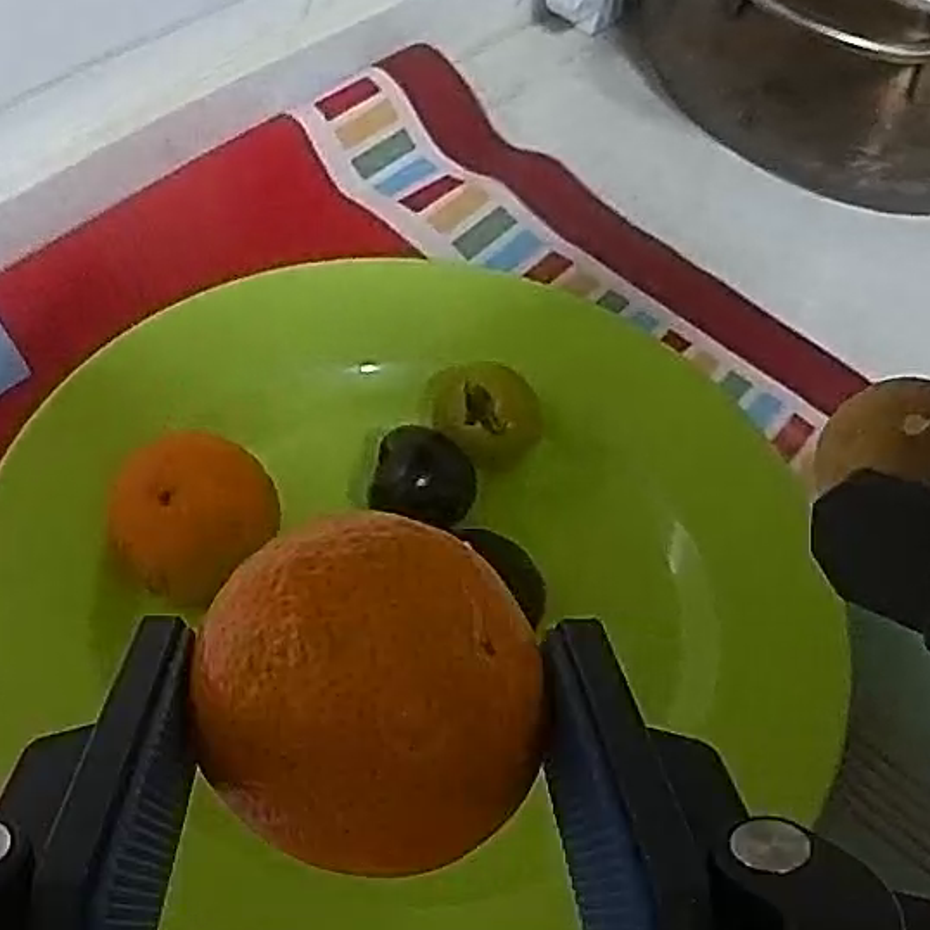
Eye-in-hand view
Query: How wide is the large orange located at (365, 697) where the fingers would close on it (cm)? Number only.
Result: 3.5
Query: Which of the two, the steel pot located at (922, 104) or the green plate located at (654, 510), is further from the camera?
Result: steel pot
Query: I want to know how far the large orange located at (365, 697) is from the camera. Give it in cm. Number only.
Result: 9.4
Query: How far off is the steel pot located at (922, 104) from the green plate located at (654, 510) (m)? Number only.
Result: 0.198
